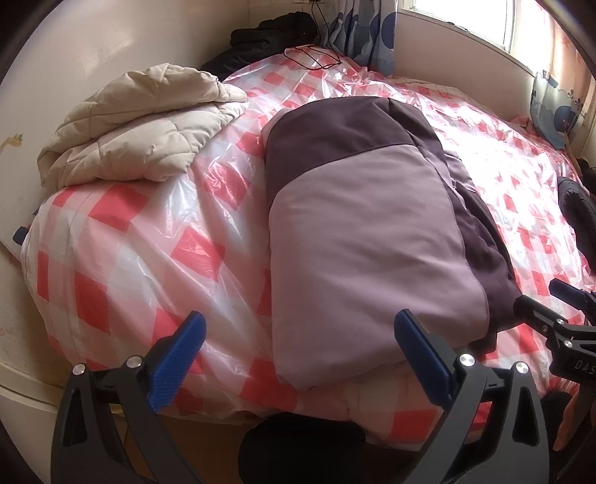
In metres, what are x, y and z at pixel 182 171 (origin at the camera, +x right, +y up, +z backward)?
(-0.111, 0.073, -0.190)

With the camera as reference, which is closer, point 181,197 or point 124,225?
point 124,225

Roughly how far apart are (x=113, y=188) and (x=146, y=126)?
73 mm

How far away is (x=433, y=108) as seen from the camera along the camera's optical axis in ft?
1.890

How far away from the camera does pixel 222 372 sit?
0.550ft

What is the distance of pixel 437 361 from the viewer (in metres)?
0.065

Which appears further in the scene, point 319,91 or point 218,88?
point 319,91

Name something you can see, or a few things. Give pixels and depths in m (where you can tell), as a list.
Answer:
- folded cream quilted coat (141, 126): 0.176 m
- folded purple jacket (357, 223)

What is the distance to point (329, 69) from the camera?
59.9 cm

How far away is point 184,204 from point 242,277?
9.7cm

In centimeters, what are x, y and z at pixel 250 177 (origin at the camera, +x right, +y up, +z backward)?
(-6.1, 9.0, -27.8)

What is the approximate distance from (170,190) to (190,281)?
101mm

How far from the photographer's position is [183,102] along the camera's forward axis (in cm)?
20.7

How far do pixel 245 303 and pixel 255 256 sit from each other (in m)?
0.052

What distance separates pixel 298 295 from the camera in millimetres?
149

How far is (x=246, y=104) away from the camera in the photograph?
1.144ft

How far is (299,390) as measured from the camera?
16.9cm

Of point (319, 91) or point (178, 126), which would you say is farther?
point (319, 91)
